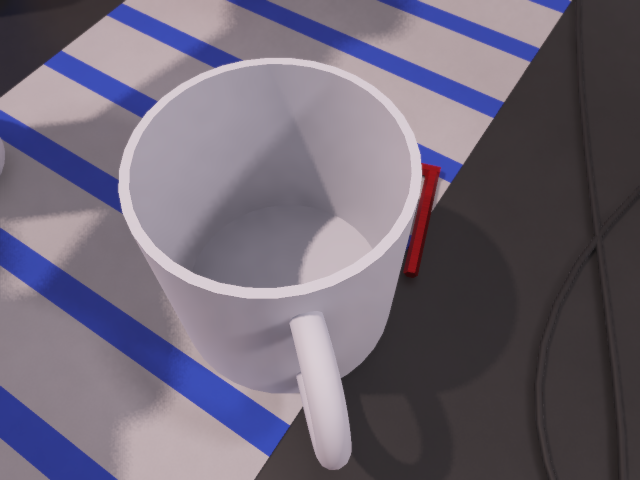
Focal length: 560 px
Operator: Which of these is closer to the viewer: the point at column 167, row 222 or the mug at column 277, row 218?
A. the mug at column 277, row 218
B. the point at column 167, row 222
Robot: B
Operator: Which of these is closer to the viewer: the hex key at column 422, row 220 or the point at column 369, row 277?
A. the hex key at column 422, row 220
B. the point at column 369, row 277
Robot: B
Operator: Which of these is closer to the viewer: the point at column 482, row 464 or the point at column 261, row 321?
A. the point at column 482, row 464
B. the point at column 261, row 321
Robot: B
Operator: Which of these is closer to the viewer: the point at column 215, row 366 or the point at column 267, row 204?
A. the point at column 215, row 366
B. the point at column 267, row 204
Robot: A
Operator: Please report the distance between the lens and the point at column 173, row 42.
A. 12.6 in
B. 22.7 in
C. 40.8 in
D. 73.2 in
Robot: A
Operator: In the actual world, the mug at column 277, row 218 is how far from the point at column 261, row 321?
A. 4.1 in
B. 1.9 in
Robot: A
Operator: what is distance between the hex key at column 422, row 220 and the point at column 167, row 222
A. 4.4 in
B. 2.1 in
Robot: A
